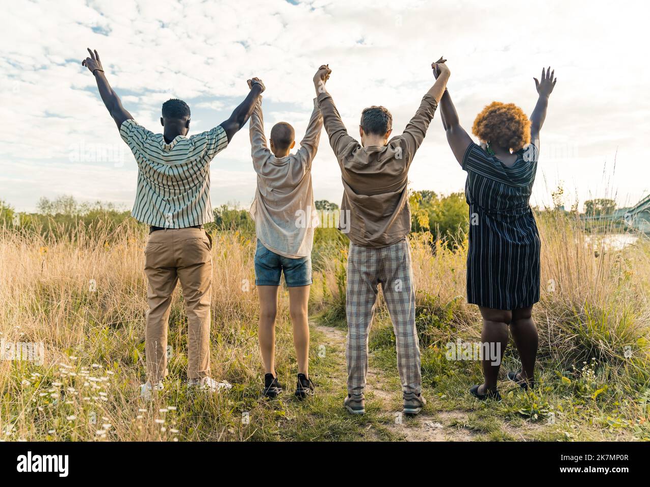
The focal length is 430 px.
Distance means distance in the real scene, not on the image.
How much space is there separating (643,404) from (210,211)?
11.8 ft

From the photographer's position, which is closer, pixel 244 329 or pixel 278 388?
pixel 278 388

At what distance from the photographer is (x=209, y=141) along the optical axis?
327 centimetres

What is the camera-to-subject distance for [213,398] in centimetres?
312

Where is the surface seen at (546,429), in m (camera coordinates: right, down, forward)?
(1.53, 1.29, 2.98)

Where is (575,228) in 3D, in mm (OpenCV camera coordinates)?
(2702, -157, 4648)

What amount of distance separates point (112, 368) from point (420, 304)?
135 inches

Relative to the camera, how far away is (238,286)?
5.75 meters

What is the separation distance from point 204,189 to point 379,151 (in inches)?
55.1

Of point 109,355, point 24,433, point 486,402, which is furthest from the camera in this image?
point 109,355

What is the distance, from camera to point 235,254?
6.78 meters

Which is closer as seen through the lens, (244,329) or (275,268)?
(275,268)

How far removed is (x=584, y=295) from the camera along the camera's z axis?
417cm

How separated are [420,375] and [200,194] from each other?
2211mm

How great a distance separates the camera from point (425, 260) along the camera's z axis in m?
6.16

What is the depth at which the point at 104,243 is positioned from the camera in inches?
316

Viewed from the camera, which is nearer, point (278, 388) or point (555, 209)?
point (278, 388)

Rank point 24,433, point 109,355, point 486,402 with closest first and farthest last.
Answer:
point 24,433 < point 486,402 < point 109,355

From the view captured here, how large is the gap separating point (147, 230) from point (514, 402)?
716 centimetres

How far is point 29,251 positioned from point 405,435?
700 centimetres

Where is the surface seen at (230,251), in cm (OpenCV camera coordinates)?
(-153, 13, 694)

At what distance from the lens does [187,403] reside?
3120 millimetres

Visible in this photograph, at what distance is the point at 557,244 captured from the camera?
4568mm
